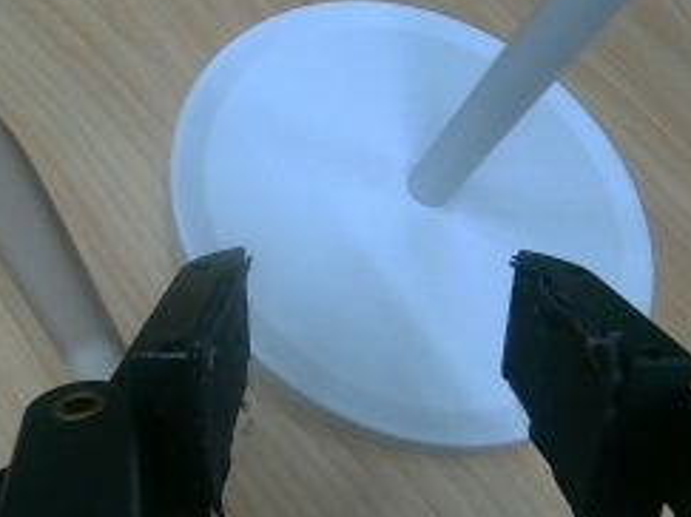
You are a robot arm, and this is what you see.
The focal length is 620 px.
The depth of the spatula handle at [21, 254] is 7.7 inches.
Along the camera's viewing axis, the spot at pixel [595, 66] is 13.7 inches out.
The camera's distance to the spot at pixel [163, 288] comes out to 8.6 inches.
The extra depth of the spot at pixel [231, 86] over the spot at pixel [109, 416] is 7.4 inches.
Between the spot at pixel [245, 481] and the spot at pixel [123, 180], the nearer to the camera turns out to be the spot at pixel [245, 481].
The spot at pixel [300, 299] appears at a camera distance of 8.7 inches.
